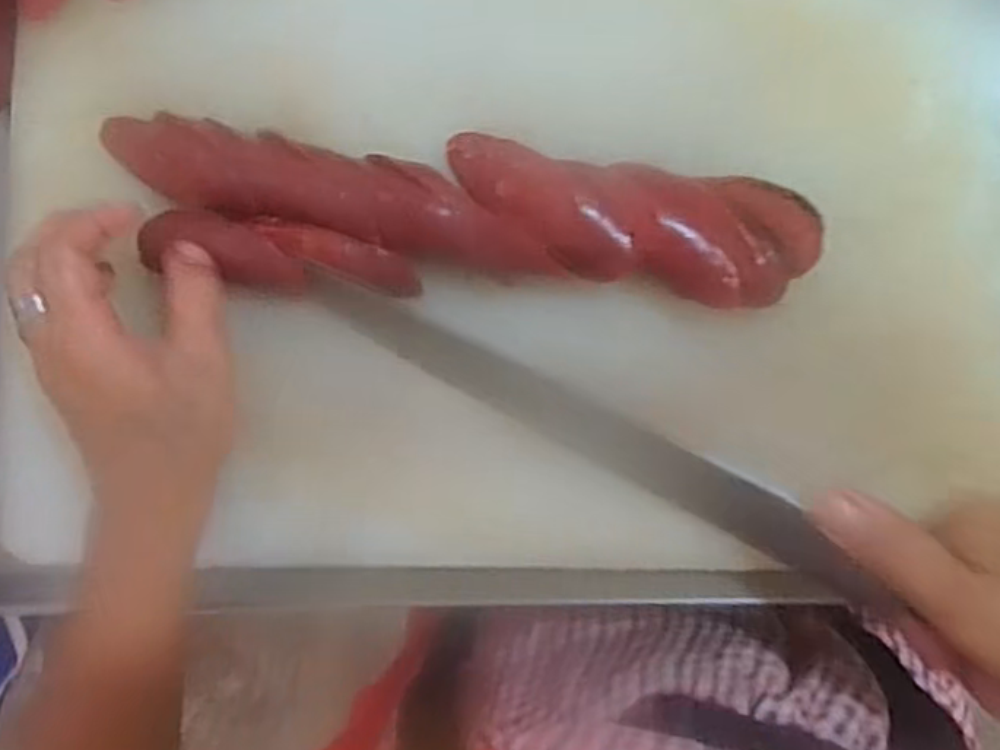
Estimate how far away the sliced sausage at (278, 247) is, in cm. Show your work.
Edges: (136, 238), (417, 277)
True size ≈ 11.7 cm
Size in the image = √((417 - 136)² + (277 - 238)²) = 284 px
Focal length ≈ 930 px
Distance = focal length · true size / size in the image = 930 · 11.7 / 284 = 38.3 cm
